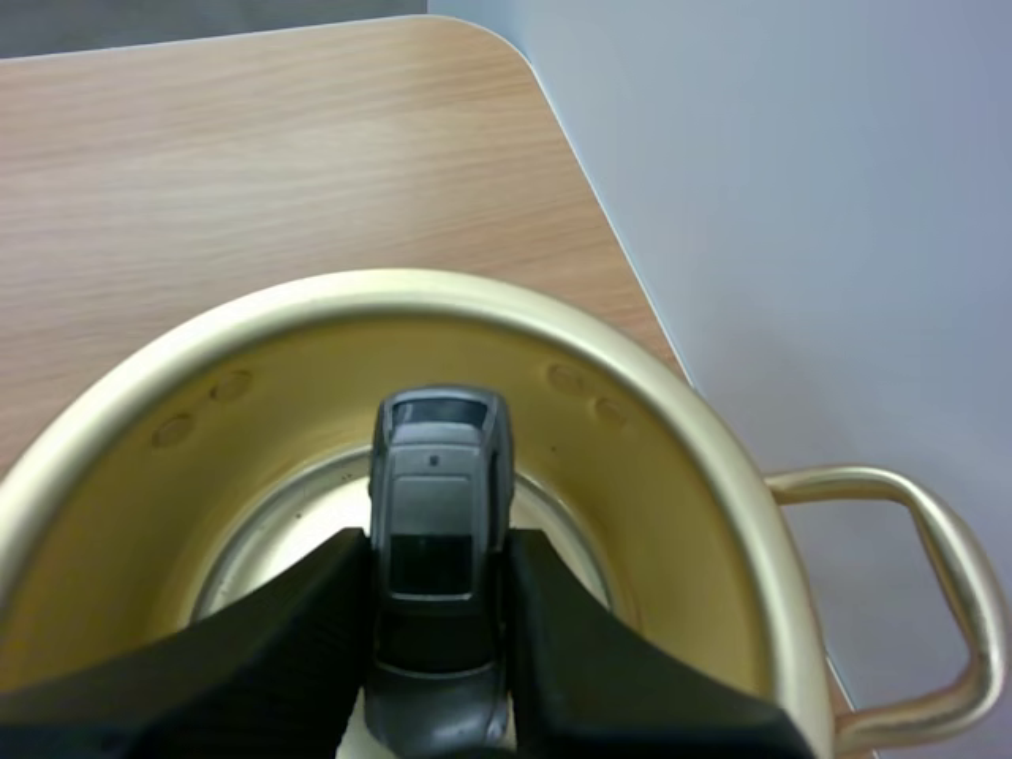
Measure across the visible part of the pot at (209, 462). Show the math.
Physical size ≈ 18.0 cm
Opposite edges: (16, 463), (975, 541)
Apparent size = √((975 − 16)² + (541 − 463)²) = 962 px
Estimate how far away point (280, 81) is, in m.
0.255
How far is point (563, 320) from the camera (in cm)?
13.8
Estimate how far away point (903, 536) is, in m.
0.149
